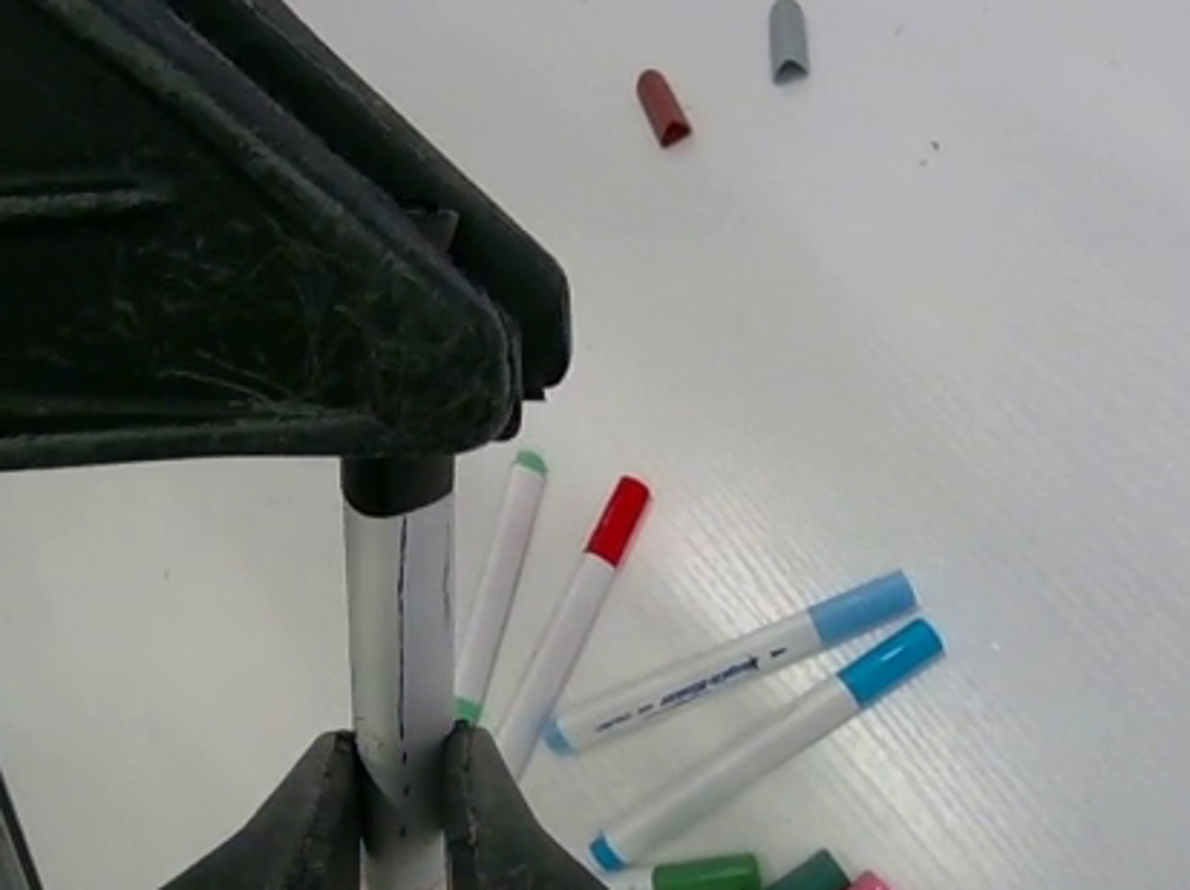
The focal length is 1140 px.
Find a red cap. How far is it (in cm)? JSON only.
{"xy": [609, 540], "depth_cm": 38.2}
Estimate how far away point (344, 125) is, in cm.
11.6
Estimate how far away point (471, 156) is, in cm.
46.9
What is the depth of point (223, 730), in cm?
43.2
